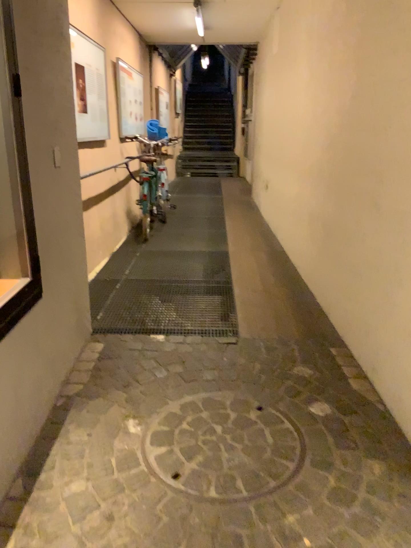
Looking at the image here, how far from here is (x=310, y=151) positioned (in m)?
3.77

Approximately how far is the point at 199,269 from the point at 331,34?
6.98 ft

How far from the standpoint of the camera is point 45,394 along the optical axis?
1.93 metres

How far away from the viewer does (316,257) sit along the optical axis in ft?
11.5

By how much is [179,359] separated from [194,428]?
623 mm

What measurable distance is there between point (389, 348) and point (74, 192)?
5.51 ft

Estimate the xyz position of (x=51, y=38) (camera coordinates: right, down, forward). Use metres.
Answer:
(-0.63, -0.95, 1.87)

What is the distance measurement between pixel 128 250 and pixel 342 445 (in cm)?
336

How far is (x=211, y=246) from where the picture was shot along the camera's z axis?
4.97 m

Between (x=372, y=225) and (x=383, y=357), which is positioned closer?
(x=383, y=357)

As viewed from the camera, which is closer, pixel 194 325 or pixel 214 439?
pixel 214 439

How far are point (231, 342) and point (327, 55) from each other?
7.08 ft

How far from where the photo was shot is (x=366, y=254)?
240cm

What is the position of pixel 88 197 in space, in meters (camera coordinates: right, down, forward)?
(-1.03, -0.63, 4.01)

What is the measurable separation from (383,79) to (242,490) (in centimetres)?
193

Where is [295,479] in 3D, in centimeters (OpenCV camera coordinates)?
(33, 77, 166)

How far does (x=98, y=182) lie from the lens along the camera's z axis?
14.1 ft

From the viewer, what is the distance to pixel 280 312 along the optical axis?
3.19 metres

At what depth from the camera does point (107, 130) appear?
456 cm

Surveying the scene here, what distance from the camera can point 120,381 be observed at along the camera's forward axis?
7.54ft

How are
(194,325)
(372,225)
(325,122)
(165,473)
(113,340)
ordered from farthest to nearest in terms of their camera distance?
(325,122), (194,325), (113,340), (372,225), (165,473)

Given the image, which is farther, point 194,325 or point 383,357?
point 194,325

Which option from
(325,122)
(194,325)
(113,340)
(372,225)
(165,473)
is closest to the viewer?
(165,473)
